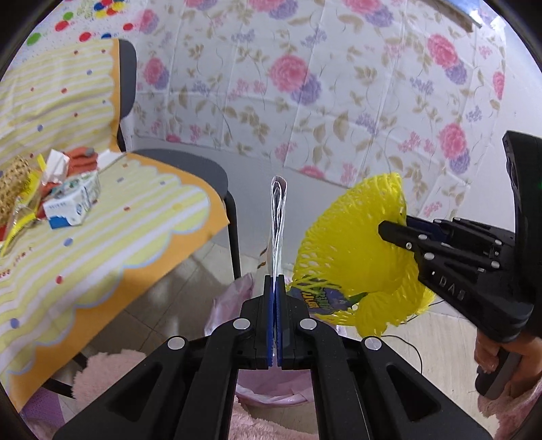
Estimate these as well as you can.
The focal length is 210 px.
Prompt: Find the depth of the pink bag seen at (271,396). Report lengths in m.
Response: 0.255

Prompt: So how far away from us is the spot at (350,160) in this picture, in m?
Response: 0.529

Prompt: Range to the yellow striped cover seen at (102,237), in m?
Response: 0.190

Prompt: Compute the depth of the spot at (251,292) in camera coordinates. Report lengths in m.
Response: 0.432

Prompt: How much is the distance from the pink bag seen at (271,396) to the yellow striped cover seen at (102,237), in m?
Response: 0.333

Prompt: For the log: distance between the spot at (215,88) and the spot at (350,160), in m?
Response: 0.454

